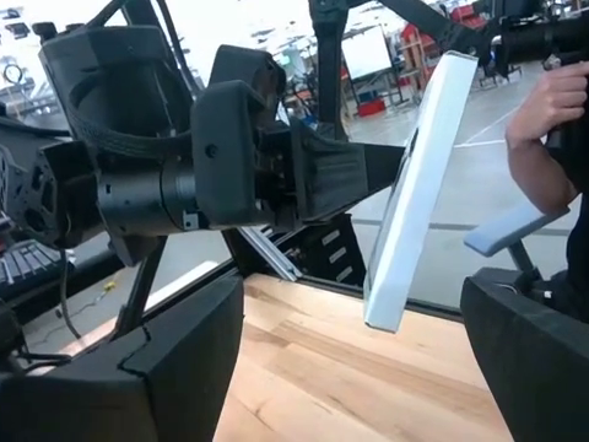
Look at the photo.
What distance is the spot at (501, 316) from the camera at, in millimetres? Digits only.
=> 84
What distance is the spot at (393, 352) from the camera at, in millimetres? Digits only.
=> 432
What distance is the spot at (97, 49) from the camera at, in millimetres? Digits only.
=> 236
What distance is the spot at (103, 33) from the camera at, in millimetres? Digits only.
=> 238
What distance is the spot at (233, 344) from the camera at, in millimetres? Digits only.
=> 97
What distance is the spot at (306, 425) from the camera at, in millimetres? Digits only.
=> 383
